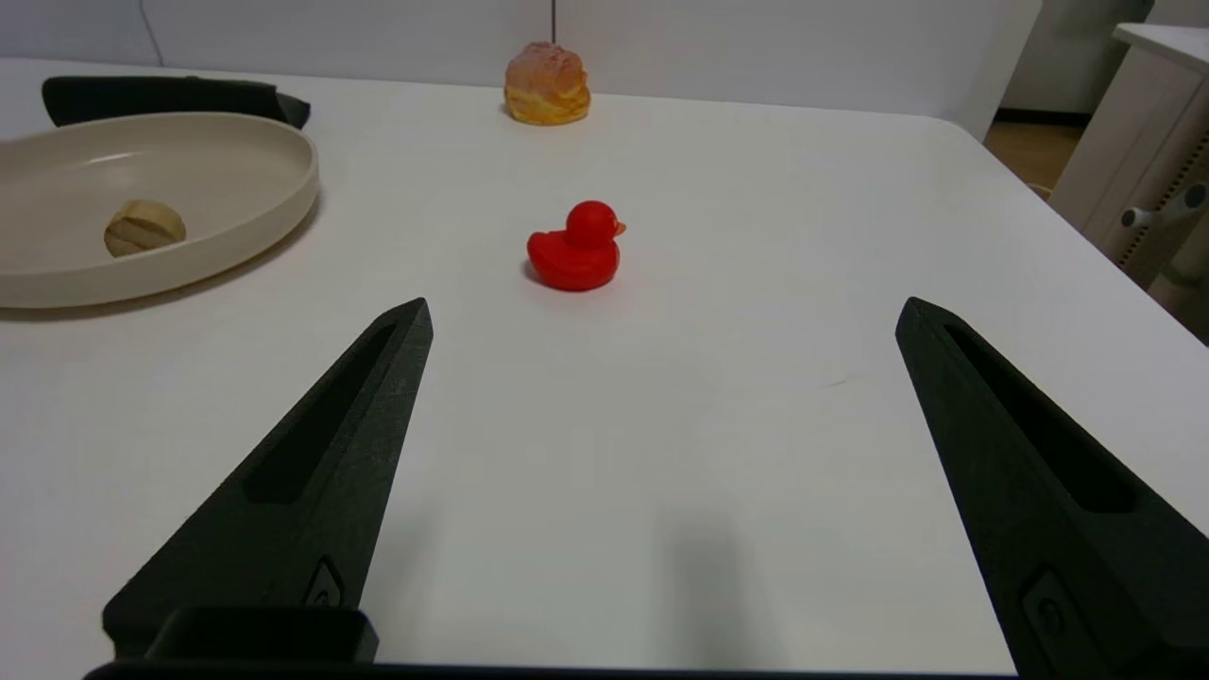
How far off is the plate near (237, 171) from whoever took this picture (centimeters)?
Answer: 42.3 centimeters
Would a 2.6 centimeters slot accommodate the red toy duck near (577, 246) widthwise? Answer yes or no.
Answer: no
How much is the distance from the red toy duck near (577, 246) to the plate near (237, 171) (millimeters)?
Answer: 263 millimeters
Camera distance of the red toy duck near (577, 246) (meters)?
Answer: 0.339 meters
